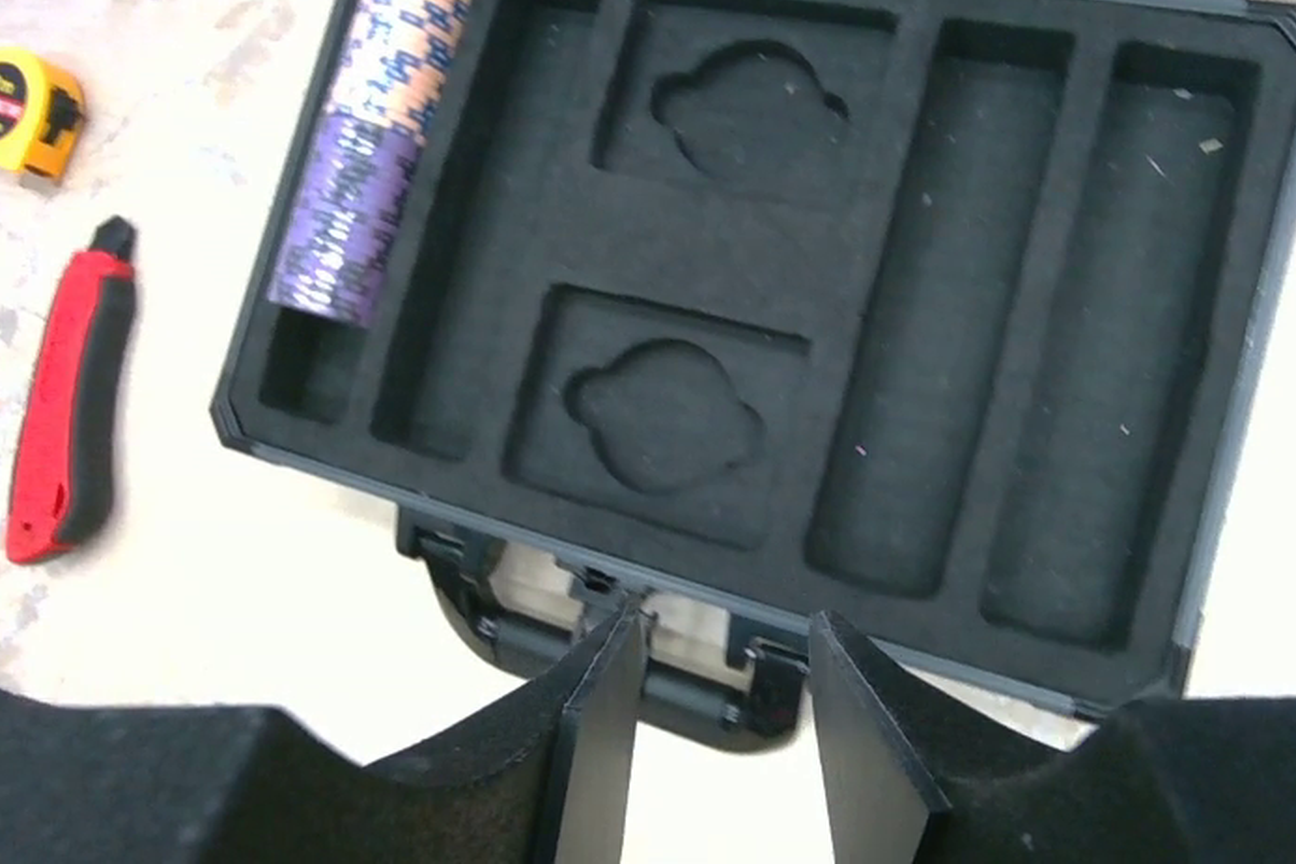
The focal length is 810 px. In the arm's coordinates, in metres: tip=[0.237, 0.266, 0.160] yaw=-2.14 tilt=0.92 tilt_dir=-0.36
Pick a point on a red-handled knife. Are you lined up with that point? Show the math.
Red-handled knife: pixel (60, 495)
Where the gripper would land, going straight down: (838, 591)
Error right in the picture ≈ -0.336 m
Error up in the picture ≈ 0.041 m
Picture right, in the arm's axes = (cos(yaw), sin(yaw)) = (cos(-2.14), sin(-2.14)) = (-0.539, -0.842)
Picture up, in the arm's axes = (-sin(yaw), cos(yaw)) = (0.842, -0.539)
Move = error right · picture right + error up · picture up = -0.336 · (-0.539, -0.842) + 0.041 · (0.842, -0.539) = (0.216, 0.261) m
New position = tip + move = (0.237, 0.266) + (0.216, 0.261) = (0.453, 0.527) m
Length of the move = √(0.216² + 0.261²) = 0.339 m
Lined up (within 0.02 m)? 0.339 ≥ 0.02, so no
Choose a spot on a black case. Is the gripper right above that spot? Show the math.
Black case: pixel (807, 351)
Where the gripper would land, going straight down: (838, 591)
Error right in the picture ≈ -0.001 m
Error up in the picture ≈ 0.075 m
Picture right, in the arm's axes = (cos(yaw), sin(yaw)) = (cos(-2.14), sin(-2.14)) = (-0.539, -0.842)
Picture up, in the arm's axes = (-sin(yaw), cos(yaw)) = (0.842, -0.539)
Move = error right · picture right + error up · picture up = -0.001 · (-0.539, -0.842) + 0.075 · (0.842, -0.539) = (0.064, -0.040) m
New position = tip + move = (0.237, 0.266) + (0.064, -0.040) = (0.301, 0.226) m
Length of the move = √(0.064² + (-0.040)²) = 0.075 m
Lined up (within 0.02 m)? 0.075 ≥ 0.02, so no
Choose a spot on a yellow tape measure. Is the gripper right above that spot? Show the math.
Yellow tape measure: pixel (15, 122)
Where the gripper would land, going straight down: (838, 591)
Error right in the picture ≈ -0.376 m
Error up in the picture ≈ 0.218 m
Picture right, in the arm's axes = (cos(yaw), sin(yaw)) = (cos(-2.14), sin(-2.14)) = (-0.539, -0.842)
Picture up, in the arm's axes = (-sin(yaw), cos(yaw)) = (0.842, -0.539)
Move = error right · picture right + error up · picture up = -0.376 · (-0.539, -0.842) + 0.218 · (0.842, -0.539) = (0.386, 0.199) m
New position = tip + move = (0.237, 0.266) + (0.386, 0.199) = (0.623, 0.465) m
Length of the move = √(0.386² + 0.199²) = 0.434 m
Lined up (within 0.02 m)? 0.434 ≥ 0.02, so no
